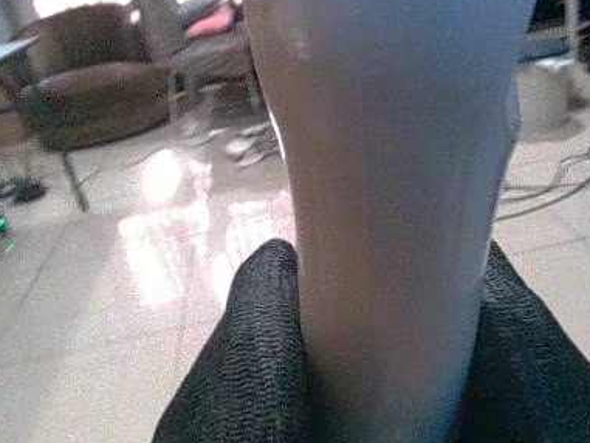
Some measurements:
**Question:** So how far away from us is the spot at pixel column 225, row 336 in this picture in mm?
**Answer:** ~72 millimeters

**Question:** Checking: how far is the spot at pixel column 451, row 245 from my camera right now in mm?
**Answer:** ~60 millimeters

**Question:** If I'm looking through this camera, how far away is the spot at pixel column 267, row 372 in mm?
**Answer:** ~64 millimeters

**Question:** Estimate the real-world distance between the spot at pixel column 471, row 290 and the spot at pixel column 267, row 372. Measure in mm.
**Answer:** ~22 millimeters

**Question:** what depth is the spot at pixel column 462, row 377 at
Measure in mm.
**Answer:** ~67 millimeters

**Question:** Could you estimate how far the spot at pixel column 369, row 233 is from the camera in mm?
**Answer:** ~60 millimeters

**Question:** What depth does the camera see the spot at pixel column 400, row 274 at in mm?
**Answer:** ~61 millimeters

